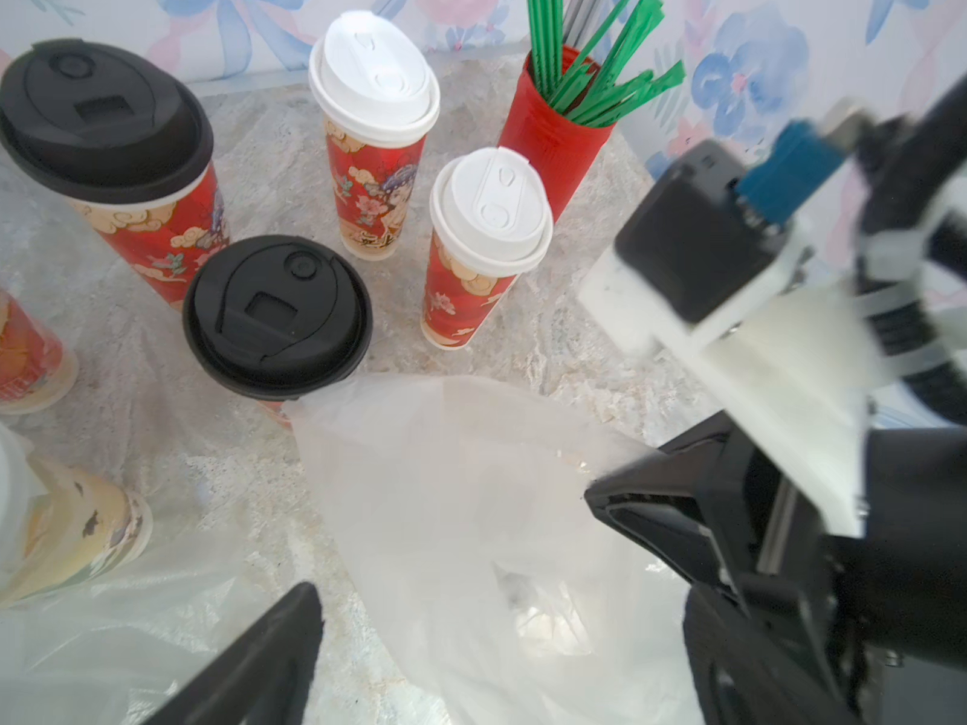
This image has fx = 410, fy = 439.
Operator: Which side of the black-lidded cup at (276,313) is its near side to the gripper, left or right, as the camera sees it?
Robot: right
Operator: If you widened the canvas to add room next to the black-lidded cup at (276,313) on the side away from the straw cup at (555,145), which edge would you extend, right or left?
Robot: left
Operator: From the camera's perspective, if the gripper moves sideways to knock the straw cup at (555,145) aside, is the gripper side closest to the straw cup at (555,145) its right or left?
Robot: right
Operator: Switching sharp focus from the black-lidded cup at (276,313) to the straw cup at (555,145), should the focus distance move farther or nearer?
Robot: farther
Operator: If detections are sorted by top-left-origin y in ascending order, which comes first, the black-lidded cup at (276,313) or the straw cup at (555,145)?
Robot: the straw cup
